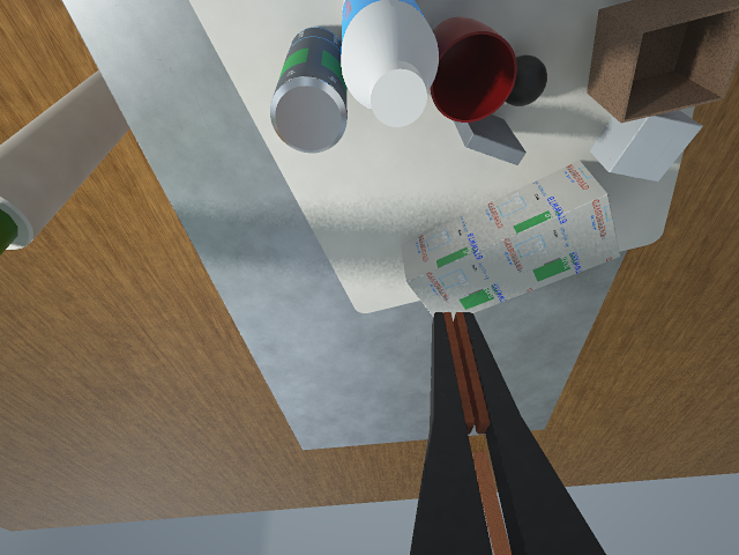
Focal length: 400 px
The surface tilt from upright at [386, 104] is 90 degrees.
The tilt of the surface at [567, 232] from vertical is 90 degrees.
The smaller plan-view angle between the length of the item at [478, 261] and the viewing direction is 62 degrees.
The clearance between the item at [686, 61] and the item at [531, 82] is 5.0 centimetres.
